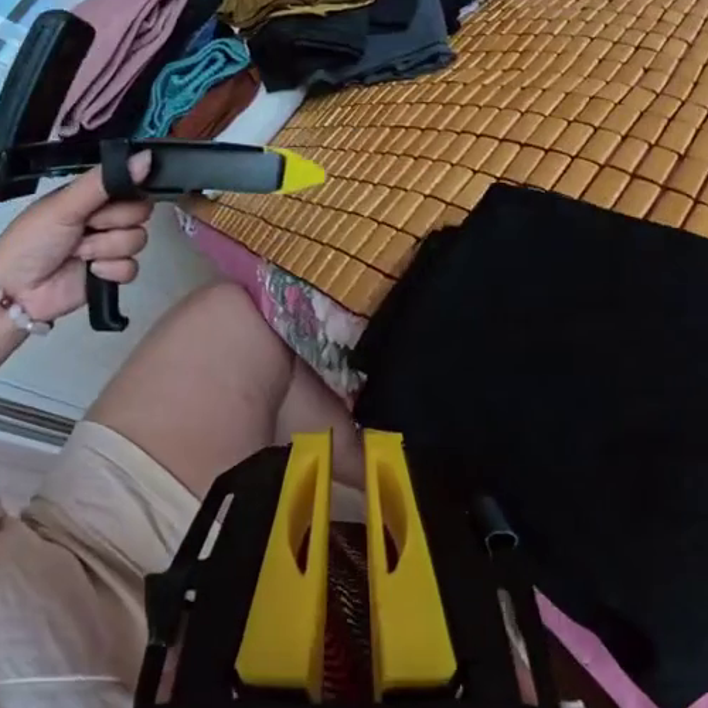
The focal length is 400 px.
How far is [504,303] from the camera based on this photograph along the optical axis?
9.82 inches

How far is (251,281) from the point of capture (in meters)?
0.540

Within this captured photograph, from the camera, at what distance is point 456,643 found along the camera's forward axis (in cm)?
5.4

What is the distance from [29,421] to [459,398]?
1717 mm

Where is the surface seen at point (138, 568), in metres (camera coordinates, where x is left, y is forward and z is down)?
(0.171, 0.251, 0.160)

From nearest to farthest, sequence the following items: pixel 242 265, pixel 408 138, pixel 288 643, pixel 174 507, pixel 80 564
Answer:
1. pixel 288 643
2. pixel 80 564
3. pixel 174 507
4. pixel 408 138
5. pixel 242 265

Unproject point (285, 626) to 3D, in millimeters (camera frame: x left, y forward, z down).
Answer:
(12, 57, 46)

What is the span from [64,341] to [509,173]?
146.7cm

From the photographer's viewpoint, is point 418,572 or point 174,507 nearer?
point 418,572

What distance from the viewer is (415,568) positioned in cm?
6.9

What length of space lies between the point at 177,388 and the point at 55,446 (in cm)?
147.6

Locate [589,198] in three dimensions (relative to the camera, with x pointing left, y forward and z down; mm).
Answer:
(-178, 270, -126)

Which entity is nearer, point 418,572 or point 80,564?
point 418,572

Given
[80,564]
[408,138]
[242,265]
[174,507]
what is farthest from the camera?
[242,265]

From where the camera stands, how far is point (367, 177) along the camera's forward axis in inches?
17.53

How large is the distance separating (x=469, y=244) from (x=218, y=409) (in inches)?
11.25

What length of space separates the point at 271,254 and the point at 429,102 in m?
0.275

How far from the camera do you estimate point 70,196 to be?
0.183 m

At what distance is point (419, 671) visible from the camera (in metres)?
0.050

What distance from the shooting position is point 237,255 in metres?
0.580

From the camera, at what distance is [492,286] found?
25.9 centimetres

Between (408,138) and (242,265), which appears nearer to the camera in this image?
(408,138)

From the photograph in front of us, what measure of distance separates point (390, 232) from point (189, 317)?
0.259m
